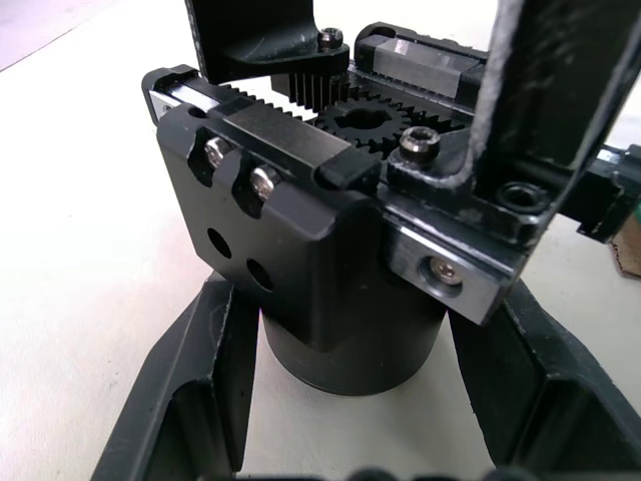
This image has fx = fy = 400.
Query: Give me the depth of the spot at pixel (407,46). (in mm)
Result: Roughly 72 mm from the viewpoint.
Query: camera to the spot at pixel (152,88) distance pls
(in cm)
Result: Depth: 7.2 cm.
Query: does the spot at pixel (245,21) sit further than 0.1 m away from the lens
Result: no
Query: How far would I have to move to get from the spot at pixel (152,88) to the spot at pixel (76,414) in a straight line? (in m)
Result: Roughly 0.075 m.
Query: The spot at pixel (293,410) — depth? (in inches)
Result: 3.6 in, roughly.
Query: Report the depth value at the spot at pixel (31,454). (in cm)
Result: I'd estimate 8.4 cm.
